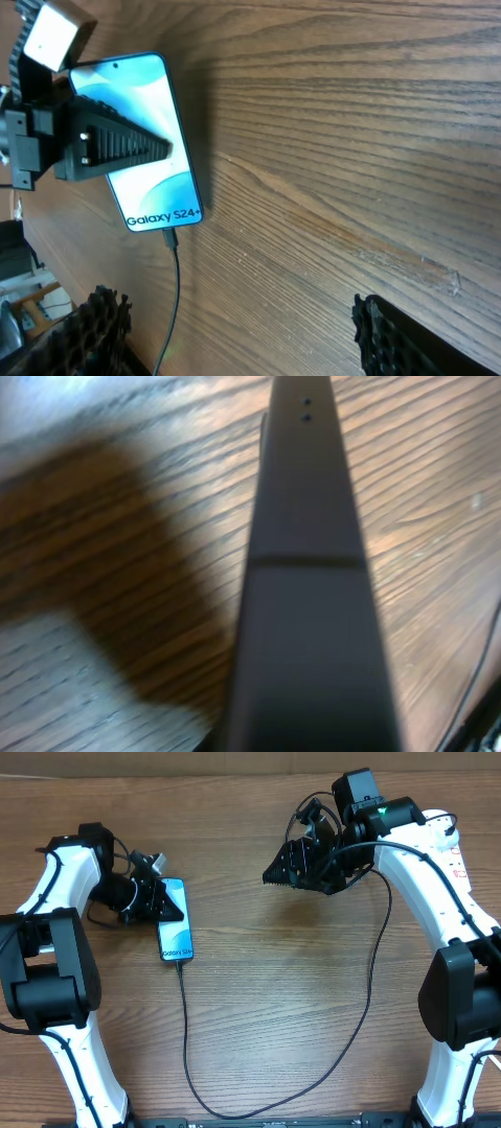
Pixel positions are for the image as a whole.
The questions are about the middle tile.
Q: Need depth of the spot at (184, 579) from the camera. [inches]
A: 4.5 inches
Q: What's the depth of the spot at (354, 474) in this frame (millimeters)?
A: 150 millimeters
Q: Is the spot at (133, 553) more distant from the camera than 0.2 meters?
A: no
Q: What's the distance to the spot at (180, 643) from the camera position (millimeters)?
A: 122 millimeters
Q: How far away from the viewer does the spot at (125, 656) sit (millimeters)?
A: 111 millimeters
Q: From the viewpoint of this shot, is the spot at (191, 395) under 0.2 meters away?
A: yes
